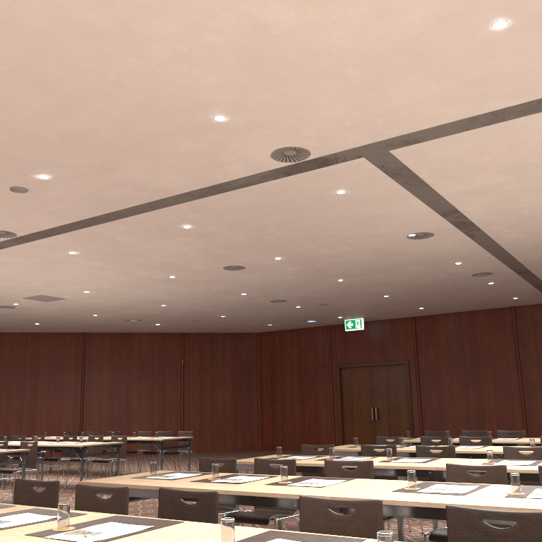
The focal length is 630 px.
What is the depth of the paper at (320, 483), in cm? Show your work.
Endpoints: (289, 483), (342, 482)
Physical span ~ 37.6 cm
Apparent span = sqrt((342 - 289)**2 + (483 - 482)**2) = 53 px
Distance = focal length * physical span / apparent span = 630 * 37.6 / 53 = 446.9 cm
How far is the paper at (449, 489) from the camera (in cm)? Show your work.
Endpoints: (418, 492), (481, 486)
Physical span ~ 40.6 cm
Apparent span = sqrt((481 - 418)**2 + (492 - 486)**2) = 63 px
Distance = focal length * physical span / apparent span = 630 * 40.6 / 63 = 406.0 cm
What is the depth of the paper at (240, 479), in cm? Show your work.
Endpoints: (214, 479), (264, 479)
Physical span ~ 38.6 cm
Apparent span = 264 - 214 = 50 px
Distance = focal length * physical span / apparent span = 630 * 38.6 / 50 = 486.4 cm
